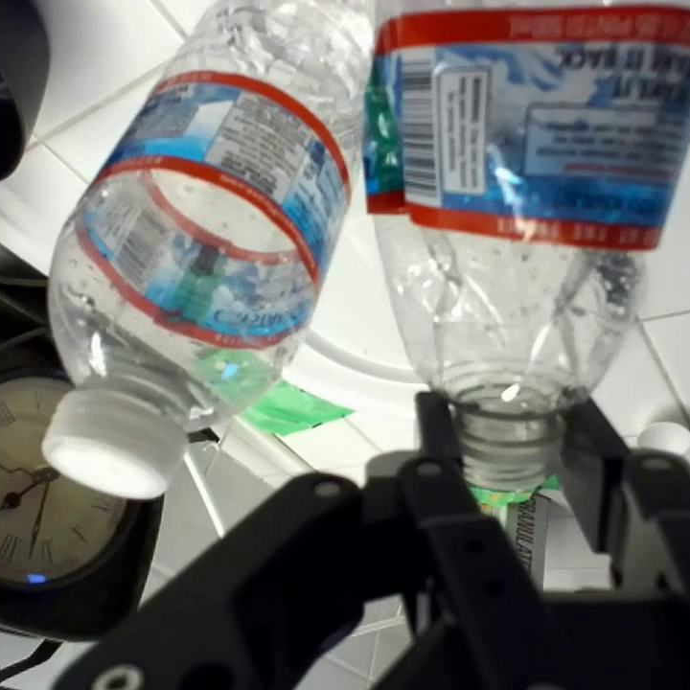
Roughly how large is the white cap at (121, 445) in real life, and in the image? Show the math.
Actual span ≈ 2.7 cm
Edge pixels: (52, 418), (175, 467)
Span in the image = √((175 - 52)² + (467 - 418)²) = 132 px
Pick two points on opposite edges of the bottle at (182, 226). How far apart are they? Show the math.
Actual span ≈ 5.9 cm
Edge pixels: (85, 191), (323, 277)
Span in the image = √((323 - 85)² + (277 - 191)²) = 253 px
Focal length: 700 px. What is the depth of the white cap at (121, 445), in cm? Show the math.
Depth = focal length × actual span / span in the image = 700 × 2.7 / 132 = 14.3 cm
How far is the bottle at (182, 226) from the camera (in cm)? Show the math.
Depth = focal length × actual span / span in the image = 700 × 5.9 / 253 = 16.3 cm
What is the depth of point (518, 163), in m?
0.13
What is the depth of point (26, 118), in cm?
27.8
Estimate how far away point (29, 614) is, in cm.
40.0
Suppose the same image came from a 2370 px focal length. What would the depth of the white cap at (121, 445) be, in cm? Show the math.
Depth = focal length × actual span / span in the image = 2370 × 2.7 / 132 = 48.5 cm
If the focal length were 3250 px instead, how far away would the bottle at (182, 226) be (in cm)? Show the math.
Depth = focal length × actual span / span in the image = 3250 × 5.9 / 253 = 75.8 cm
